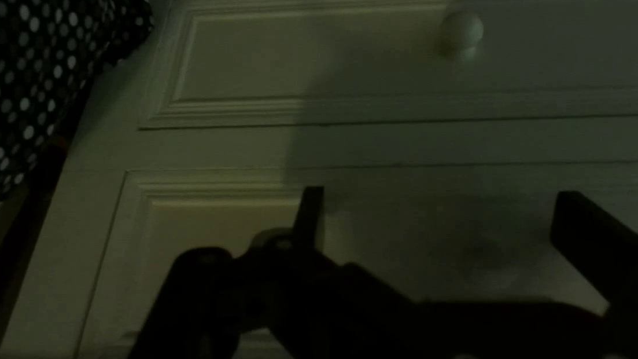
the pale round knob at (462, 28)_width - 2.0 centimetres
the pale round knob at (462, 28) distance from lens - 19.0 centimetres
